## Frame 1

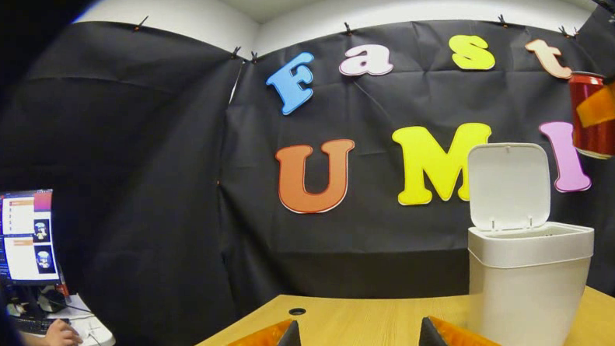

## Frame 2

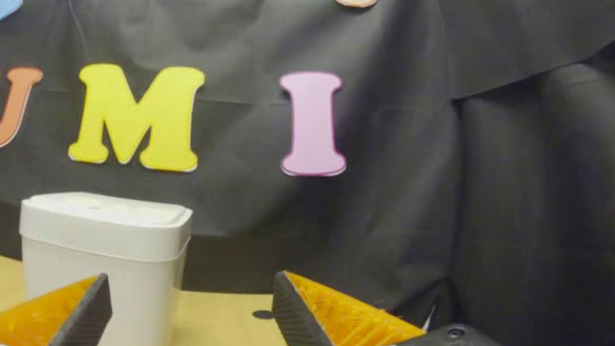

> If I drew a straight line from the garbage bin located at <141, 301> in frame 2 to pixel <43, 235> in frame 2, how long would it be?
Approximately 14.3 cm
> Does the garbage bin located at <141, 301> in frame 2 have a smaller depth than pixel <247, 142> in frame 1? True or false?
True
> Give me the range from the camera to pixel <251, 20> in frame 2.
Approximately 86.4 cm
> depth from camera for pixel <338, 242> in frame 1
Approximately 72.4 cm
